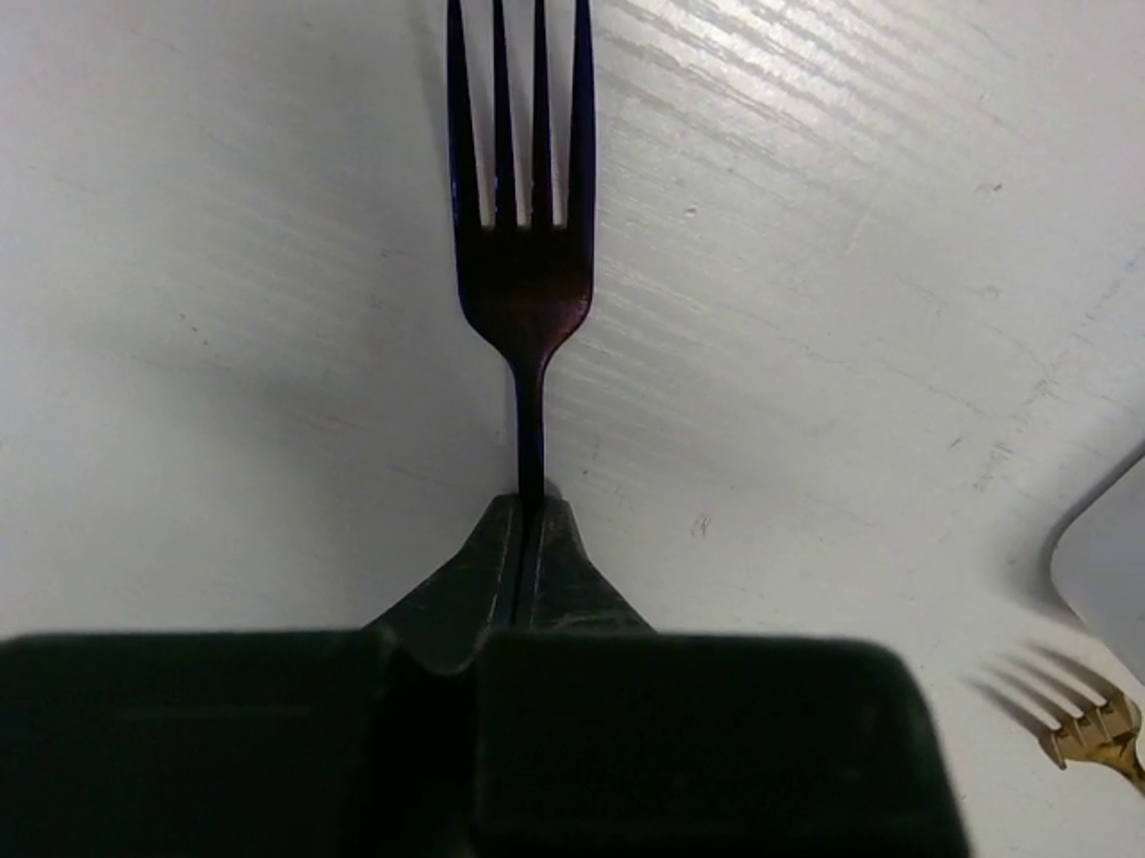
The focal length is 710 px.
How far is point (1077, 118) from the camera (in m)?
0.117
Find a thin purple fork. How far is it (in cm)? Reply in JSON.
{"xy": [523, 276], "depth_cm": 12.0}
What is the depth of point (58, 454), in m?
0.137
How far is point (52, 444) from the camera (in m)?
0.136
